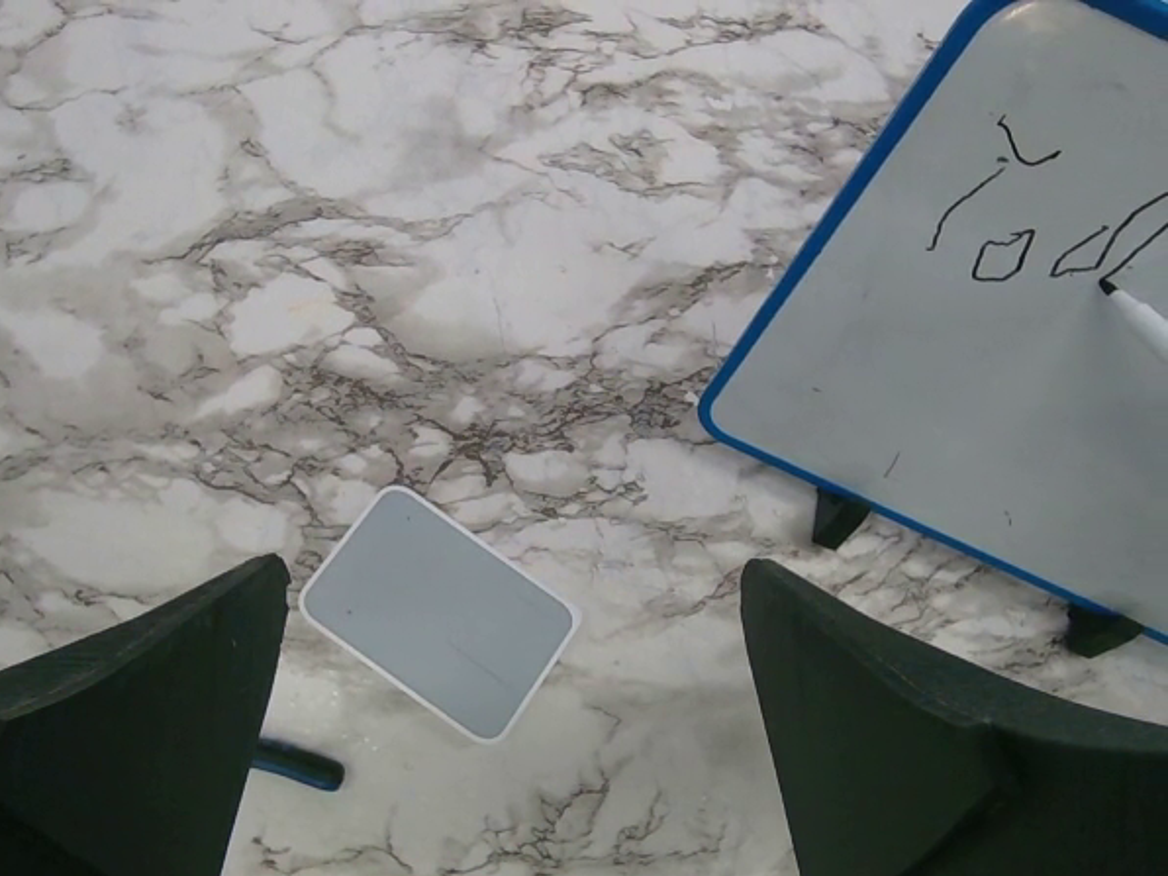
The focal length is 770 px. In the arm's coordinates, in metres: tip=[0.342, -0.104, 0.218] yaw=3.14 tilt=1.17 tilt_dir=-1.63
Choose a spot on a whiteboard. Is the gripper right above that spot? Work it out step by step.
Whiteboard: at (939, 367)
Going straight down, the gripper lands at: (476, 650)
Gap right in the picture ≈ 0.168 m
Gap up in the picture ≈ 0.098 m
Picture right, in the arm's axes = (cos(yaw), sin(yaw)) = (cos(3.14), sin(3.14)) = (-1.000, 0.002)
Picture up, in the arm's axes = (-sin(yaw), cos(yaw)) = (-0.002, -1.000)
Move = gap right * picture right + gap up * picture up = 0.168 * (-1.000, 0.002) + 0.098 * (-0.002, -1.000) = (-0.168, -0.098) m
New position = tip + move = (0.342, -0.104) + (-0.168, -0.098) = (0.174, -0.202) m
Distance to move = sqrt((-0.168)^2 + (-0.098)^2) = 0.194 m
Lined up (within 0.02 m)? 0.194 >= 0.02, so no
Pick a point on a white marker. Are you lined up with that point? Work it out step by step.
White marker: at (1125, 302)
Going straight down, the gripper lands at: (476, 650)
Gap right in the picture ≈ 0.200 m
Gap up in the picture ≈ 0.099 m
Picture right, in the arm's axes = (cos(yaw), sin(yaw)) = (cos(3.14), sin(3.14)) = (-1.000, 0.002)
Picture up, in the arm's axes = (-sin(yaw), cos(yaw)) = (-0.002, -1.000)
Move = gap right * picture right + gap up * picture up = 0.200 * (-1.000, 0.002) + 0.099 * (-0.002, -1.000) = (-0.200, -0.099) m
New position = tip + move = (0.342, -0.104) + (-0.200, -0.099) = (0.142, -0.203) m
Distance to move = sqrt((-0.200)^2 + (-0.099)^2) = 0.223 m
Lined up (within 0.02 m)? 0.223 >= 0.02, so no
